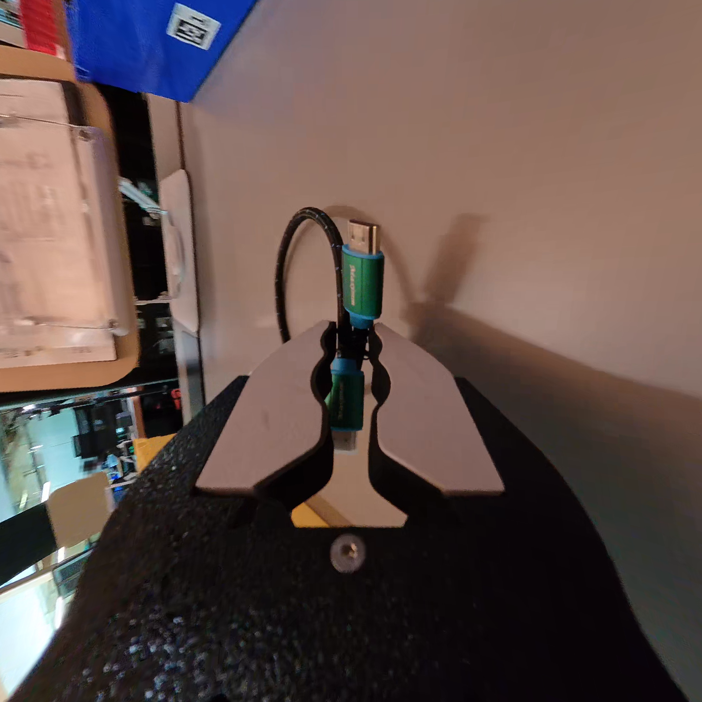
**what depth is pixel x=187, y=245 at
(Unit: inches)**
16.7

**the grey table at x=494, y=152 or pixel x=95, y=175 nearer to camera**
grey table at x=494, y=152

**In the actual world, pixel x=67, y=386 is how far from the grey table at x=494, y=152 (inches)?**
18.6

